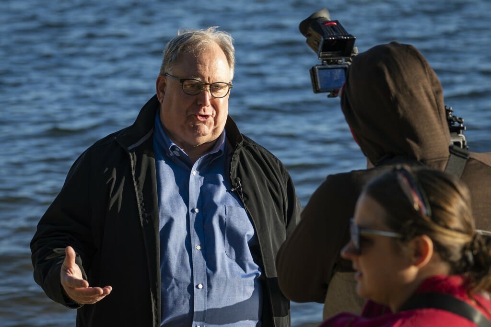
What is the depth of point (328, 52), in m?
4.40
